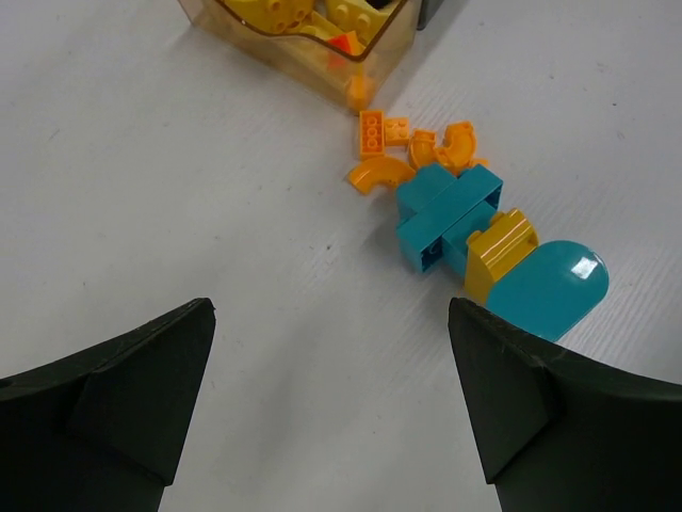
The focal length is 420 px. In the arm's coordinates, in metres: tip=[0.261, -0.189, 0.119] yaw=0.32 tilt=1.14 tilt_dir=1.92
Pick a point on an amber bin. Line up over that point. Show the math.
Amber bin: at (302, 56)
Going straight down, the gripper lands at: (347, 333)
Gap right in the picture: about -0.022 m
Gap up in the picture: about 0.164 m
Picture right, in the arm's axes = (cos(yaw), sin(yaw)) = (cos(0.32), sin(0.32)) = (0.949, 0.315)
Picture up, in the arm's axes = (-sin(yaw), cos(yaw)) = (-0.315, 0.949)
Move = gap right * picture right + gap up * picture up = -0.022 * (0.949, 0.315) + 0.164 * (-0.315, 0.949) = (-0.073, 0.149) m
Goal = tip + move = (0.261, -0.189) + (-0.073, 0.149) = (0.188, -0.040) m
Distance to move = sqrt((-0.073)^2 + 0.149^2) = 0.166 m
Lined up before the move (within 0.02 m)? 0.166 >= 0.02, so no
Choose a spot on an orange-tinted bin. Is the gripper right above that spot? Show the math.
Orange-tinted bin: at (285, 34)
Going straight down, the gripper lands at: (347, 333)
Gap right in the picture: about -0.031 m
Gap up in the picture: about 0.167 m
Picture right, in the arm's axes = (cos(yaw), sin(yaw)) = (cos(0.32), sin(0.32)) = (0.949, 0.315)
Picture up, in the arm's axes = (-sin(yaw), cos(yaw)) = (-0.315, 0.949)
Move = gap right * picture right + gap up * picture up = -0.031 * (0.949, 0.315) + 0.167 * (-0.315, 0.949) = (-0.082, 0.149) m
Goal = tip + move = (0.261, -0.189) + (-0.082, 0.149) = (0.179, -0.040) m
Distance to move = sqrt((-0.082)^2 + 0.149^2) = 0.170 m
Lined up (within 0.02 m)? 0.170 >= 0.02, so no
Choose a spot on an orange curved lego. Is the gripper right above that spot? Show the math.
Orange curved lego: at (389, 171)
Going straight down, the gripper lands at: (347, 333)
Gap right in the picture: about 0.030 m
Gap up in the picture: about 0.102 m
Picture right, in the arm's axes = (cos(yaw), sin(yaw)) = (cos(0.32), sin(0.32)) = (0.949, 0.315)
Picture up, in the arm's axes = (-sin(yaw), cos(yaw)) = (-0.315, 0.949)
Move = gap right * picture right + gap up * picture up = 0.030 * (0.949, 0.315) + 0.102 * (-0.315, 0.949) = (-0.004, 0.106) m
Goal = tip + move = (0.261, -0.189) + (-0.004, 0.106) = (0.257, -0.083) m
Distance to move = sqrt((-0.004)^2 + 0.106^2) = 0.106 m
Lined up (within 0.02 m)? 0.106 >= 0.02, so no
